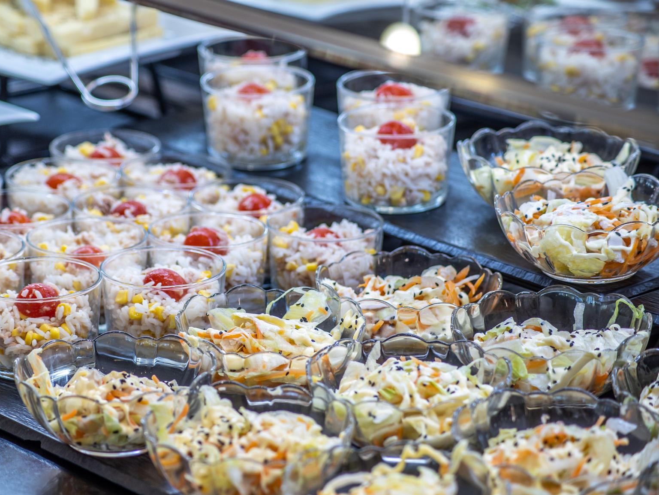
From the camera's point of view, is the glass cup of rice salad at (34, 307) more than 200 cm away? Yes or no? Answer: No
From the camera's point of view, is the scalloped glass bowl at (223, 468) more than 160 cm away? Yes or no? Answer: No
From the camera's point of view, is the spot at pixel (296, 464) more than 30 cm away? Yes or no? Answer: Yes
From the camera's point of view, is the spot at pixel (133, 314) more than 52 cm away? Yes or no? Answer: Yes
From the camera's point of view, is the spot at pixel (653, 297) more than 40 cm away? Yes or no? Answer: Yes
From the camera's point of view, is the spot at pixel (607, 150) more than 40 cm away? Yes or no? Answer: Yes
